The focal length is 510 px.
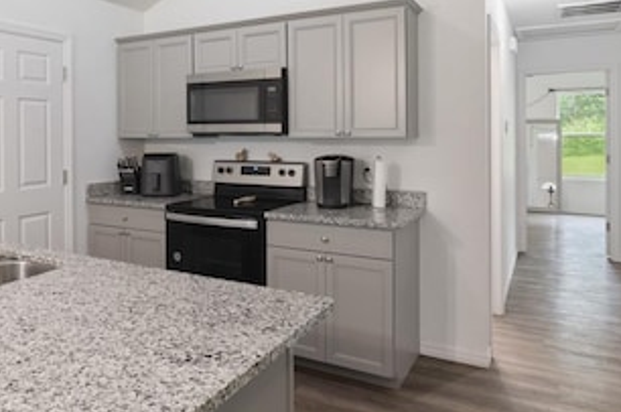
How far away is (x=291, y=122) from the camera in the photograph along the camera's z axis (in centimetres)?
332

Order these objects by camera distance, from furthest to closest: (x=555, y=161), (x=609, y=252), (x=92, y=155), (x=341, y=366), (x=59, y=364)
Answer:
(x=555, y=161) → (x=609, y=252) → (x=92, y=155) → (x=341, y=366) → (x=59, y=364)

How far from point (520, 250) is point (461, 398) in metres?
3.73

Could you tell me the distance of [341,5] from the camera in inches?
132

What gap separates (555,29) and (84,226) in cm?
512

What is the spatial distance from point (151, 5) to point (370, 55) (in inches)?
80.4

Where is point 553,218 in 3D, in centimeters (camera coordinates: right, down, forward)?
(371, 11, 855)

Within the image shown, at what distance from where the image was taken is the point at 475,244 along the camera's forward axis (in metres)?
3.25

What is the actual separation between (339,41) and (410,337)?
5.98ft

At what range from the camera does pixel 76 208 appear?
3629 millimetres

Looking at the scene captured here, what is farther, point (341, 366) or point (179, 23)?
point (179, 23)

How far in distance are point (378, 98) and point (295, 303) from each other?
190 cm

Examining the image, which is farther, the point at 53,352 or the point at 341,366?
the point at 341,366

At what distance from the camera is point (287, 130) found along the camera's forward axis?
3.33 m

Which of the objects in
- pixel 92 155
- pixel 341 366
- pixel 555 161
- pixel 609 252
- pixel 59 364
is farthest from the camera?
pixel 555 161

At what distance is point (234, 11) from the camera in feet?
12.0

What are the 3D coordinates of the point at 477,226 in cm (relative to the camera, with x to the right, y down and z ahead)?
(97, 9, 322)

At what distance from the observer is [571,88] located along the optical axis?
331 inches

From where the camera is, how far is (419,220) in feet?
10.9

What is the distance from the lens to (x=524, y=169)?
246 inches

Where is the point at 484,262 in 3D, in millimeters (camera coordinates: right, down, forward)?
(1003, 307, 3243)

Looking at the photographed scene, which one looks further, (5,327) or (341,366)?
(341,366)

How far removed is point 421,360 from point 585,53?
14.3 feet
